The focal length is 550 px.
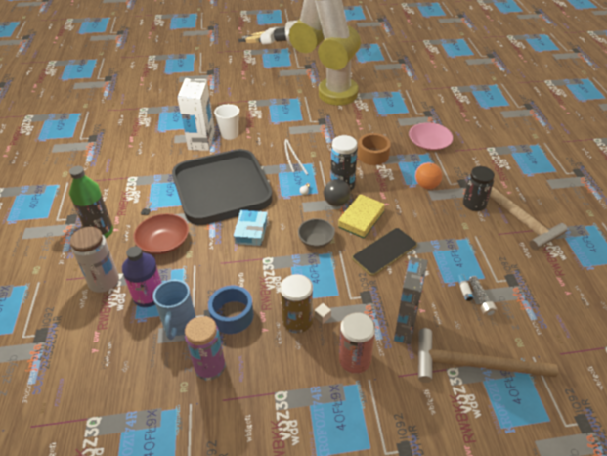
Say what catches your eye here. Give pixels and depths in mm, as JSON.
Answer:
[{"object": "sponge", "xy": [361, 216], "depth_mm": 1377}, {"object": "phone", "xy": [384, 251], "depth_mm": 1322}, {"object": "hammer", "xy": [530, 221], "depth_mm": 1365}, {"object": "jar", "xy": [344, 159], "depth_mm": 1397}]

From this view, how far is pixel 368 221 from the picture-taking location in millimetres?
1364

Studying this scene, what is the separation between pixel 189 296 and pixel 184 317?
0.159 feet

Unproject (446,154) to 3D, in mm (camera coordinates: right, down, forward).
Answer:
(424, -219, 1598)

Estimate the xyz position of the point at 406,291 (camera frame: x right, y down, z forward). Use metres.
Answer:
(0.194, 0.119, 1.032)

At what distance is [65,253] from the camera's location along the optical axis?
1347mm

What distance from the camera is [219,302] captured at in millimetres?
1217

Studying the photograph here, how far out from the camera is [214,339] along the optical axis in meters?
1.03

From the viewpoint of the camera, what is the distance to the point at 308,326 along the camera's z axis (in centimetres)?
117.0

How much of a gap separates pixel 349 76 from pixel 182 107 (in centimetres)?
56.1

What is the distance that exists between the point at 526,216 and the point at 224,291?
2.557 ft

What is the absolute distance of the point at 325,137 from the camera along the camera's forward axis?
166.2 centimetres

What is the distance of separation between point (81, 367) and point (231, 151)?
0.71 meters

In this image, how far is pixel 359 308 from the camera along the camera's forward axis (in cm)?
121.7

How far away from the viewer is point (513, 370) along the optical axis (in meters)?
1.09
